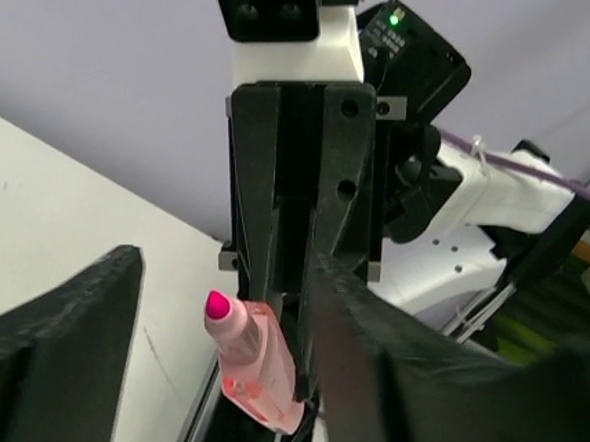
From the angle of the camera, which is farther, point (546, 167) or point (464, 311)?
point (464, 311)

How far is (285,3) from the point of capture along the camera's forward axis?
21.7cm

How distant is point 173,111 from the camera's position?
0.744 meters

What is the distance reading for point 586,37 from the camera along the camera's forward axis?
61.7 centimetres

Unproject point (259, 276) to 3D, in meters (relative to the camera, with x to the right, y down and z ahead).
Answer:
(-0.014, 0.021, 0.207)

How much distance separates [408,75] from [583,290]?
12.380ft

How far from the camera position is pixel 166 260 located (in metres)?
0.703

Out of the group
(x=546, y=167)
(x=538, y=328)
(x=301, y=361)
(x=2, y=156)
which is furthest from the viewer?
(x=538, y=328)

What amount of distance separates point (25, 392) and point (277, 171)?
163 mm

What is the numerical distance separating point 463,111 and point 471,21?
0.346ft

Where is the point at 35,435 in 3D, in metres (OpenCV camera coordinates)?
(-0.036, 0.030, 0.073)

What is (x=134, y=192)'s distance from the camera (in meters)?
0.818

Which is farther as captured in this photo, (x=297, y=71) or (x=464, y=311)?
(x=464, y=311)

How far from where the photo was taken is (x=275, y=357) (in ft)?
0.507

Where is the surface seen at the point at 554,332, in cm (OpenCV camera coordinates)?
(133.6, 57.3, 294.9)

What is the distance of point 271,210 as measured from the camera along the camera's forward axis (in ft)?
0.715

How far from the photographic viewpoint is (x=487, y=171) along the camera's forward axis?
43.0 cm

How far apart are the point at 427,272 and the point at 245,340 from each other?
0.427 meters

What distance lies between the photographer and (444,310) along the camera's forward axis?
2.633 feet

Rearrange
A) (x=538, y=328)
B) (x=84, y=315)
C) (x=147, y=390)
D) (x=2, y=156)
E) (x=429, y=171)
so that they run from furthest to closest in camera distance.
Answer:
(x=538, y=328) → (x=2, y=156) → (x=147, y=390) → (x=429, y=171) → (x=84, y=315)

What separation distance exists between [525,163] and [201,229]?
0.493 metres

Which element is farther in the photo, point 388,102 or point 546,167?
point 546,167

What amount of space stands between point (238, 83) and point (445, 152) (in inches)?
8.41
